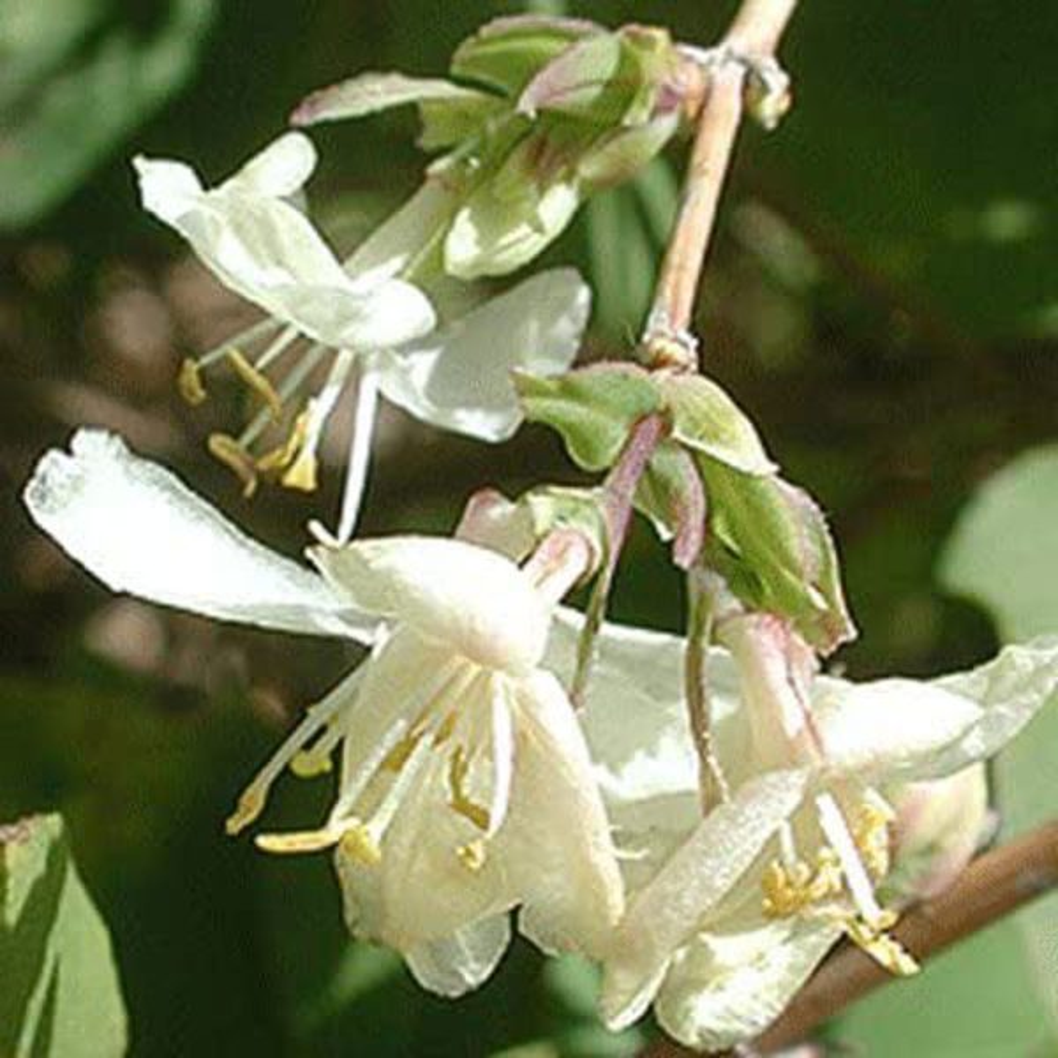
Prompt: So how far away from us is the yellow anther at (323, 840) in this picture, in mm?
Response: Maybe 154 mm.

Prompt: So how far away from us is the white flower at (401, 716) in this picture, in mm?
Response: Maybe 156 mm.

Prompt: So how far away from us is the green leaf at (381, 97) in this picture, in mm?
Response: Maybe 172 mm.

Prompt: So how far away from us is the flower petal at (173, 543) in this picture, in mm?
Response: Maybe 158 mm.

